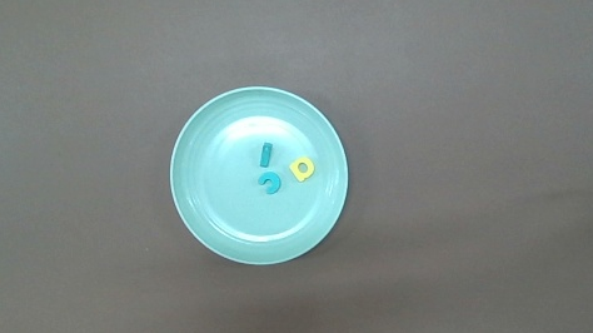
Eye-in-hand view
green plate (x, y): 207,215
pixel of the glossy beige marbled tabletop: not found
